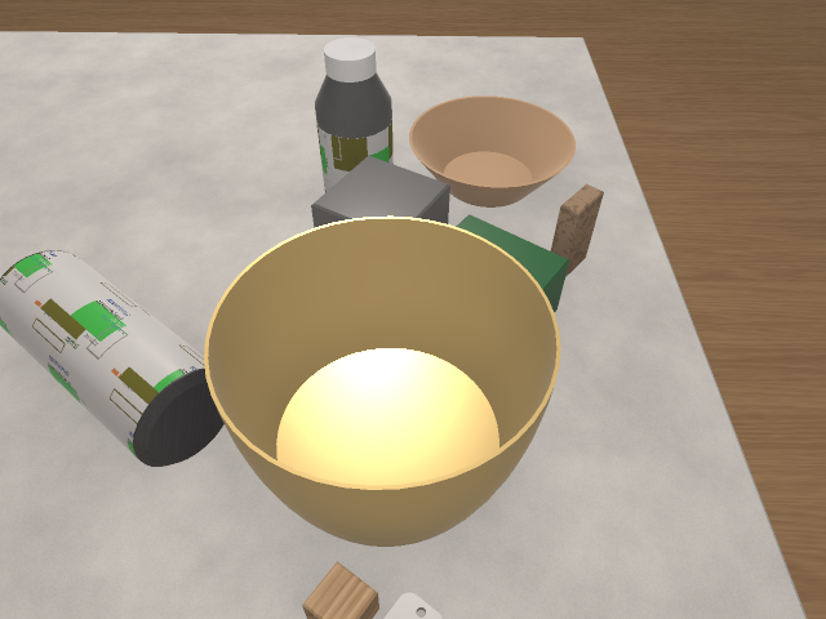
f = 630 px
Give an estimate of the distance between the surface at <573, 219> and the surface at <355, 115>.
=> 6 inches.
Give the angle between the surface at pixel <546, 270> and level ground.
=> 0°.
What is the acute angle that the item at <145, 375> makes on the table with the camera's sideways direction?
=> 39°.
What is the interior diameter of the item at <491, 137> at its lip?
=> 4 inches.
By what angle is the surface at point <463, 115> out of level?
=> 55°.
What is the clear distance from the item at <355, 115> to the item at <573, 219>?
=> 5 inches.
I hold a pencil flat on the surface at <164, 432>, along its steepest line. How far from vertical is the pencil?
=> 0°.
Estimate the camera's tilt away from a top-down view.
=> 43°.
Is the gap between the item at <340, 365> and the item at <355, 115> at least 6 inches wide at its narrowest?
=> Nope.
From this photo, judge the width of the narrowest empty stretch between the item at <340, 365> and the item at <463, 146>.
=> 4 inches.
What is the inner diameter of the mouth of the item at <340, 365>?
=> 5 inches.
